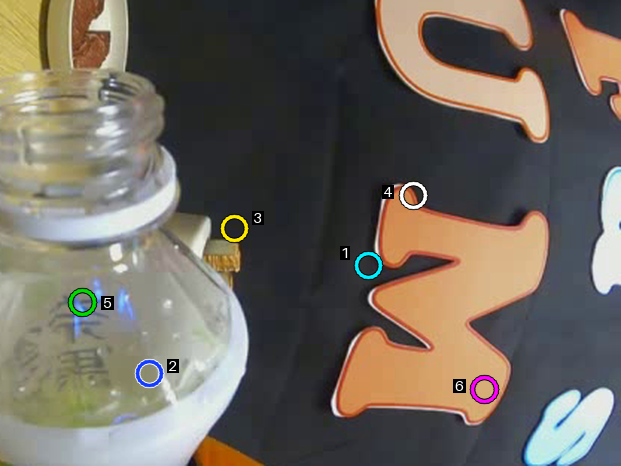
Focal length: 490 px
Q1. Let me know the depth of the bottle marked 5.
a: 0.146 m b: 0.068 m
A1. b: 0.068 m

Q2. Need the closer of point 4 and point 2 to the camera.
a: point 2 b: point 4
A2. a: point 2

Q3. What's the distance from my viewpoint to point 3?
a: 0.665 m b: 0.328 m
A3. a: 0.665 m

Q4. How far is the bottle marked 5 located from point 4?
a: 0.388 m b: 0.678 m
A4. b: 0.678 m

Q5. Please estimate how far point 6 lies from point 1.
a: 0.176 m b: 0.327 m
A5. b: 0.327 m

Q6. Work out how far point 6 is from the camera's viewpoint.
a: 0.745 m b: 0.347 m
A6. a: 0.745 m

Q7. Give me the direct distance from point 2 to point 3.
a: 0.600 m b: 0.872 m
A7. a: 0.600 m

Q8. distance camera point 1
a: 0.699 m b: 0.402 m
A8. a: 0.699 m

